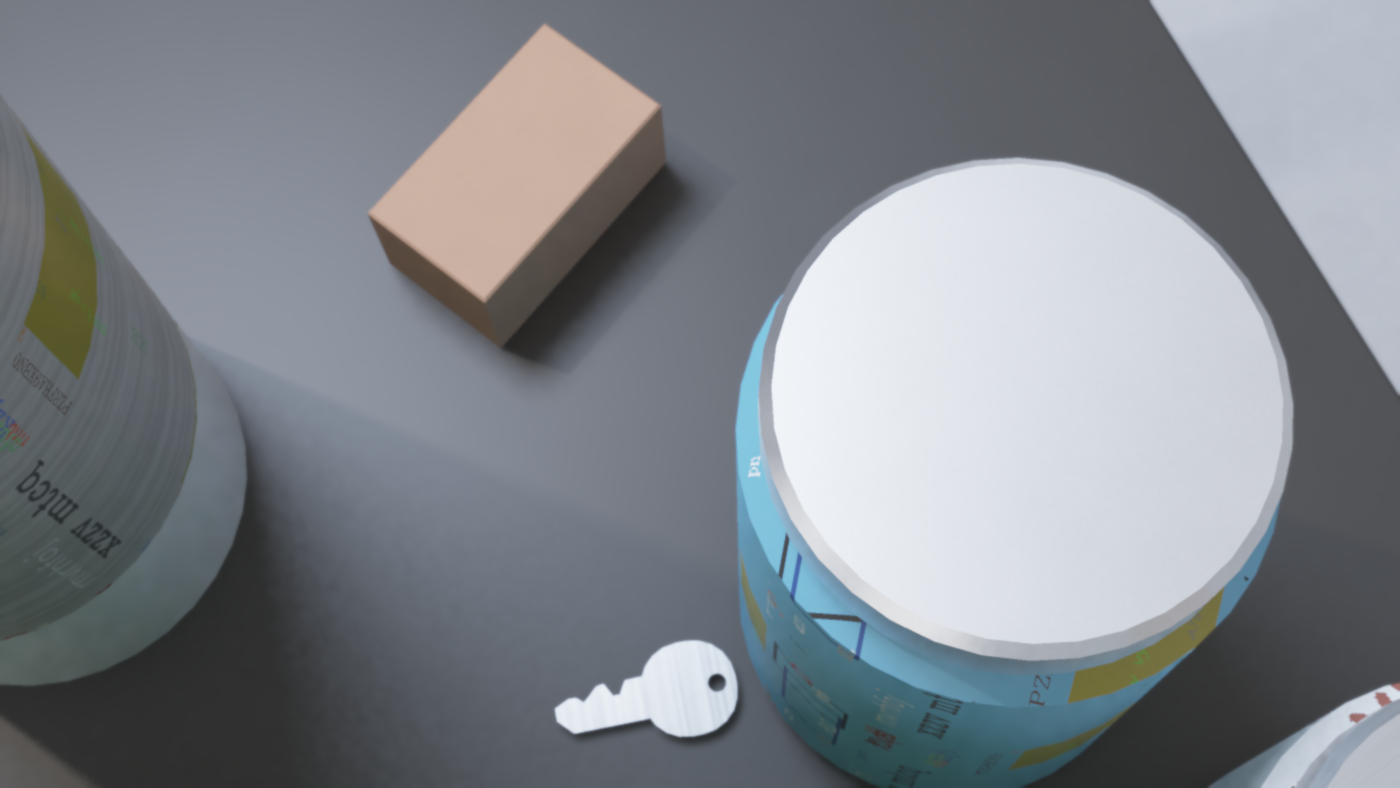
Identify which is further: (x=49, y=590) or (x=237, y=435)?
(x=237, y=435)

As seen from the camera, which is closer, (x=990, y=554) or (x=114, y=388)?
(x=990, y=554)

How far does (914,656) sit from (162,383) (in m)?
0.16

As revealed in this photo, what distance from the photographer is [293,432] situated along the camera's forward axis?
0.42 meters

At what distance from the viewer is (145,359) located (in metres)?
0.34

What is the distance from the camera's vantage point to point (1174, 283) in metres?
0.28

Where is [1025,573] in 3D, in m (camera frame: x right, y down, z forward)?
(0.046, 0.026, 0.268)

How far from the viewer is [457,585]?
1.326 ft

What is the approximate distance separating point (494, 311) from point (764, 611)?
11.1 cm

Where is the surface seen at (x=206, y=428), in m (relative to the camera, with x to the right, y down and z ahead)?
(-0.101, 0.007, 0.383)

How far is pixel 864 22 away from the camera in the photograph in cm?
44.8

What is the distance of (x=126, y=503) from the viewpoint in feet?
1.15

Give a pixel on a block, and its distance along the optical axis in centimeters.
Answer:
[521,184], 40.5 centimeters

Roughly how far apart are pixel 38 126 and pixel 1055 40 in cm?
24.2

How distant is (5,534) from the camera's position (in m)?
0.32

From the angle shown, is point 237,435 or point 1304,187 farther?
point 1304,187

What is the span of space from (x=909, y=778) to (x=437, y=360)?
14.2 cm

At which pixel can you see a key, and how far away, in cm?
[662,695], 39.2 cm

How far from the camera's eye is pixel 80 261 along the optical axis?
12.28 inches
